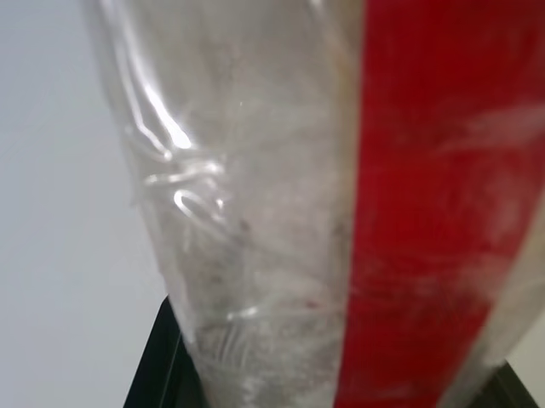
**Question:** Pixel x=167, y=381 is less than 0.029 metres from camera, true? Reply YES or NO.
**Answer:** NO

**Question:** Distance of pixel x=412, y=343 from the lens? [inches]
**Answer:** 3.7 inches

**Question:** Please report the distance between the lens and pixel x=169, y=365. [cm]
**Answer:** 6.7 centimetres

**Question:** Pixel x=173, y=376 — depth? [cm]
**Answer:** 6.4 centimetres

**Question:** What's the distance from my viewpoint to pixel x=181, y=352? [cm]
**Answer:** 7.1 centimetres

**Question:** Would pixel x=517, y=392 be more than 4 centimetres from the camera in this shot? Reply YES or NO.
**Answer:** YES

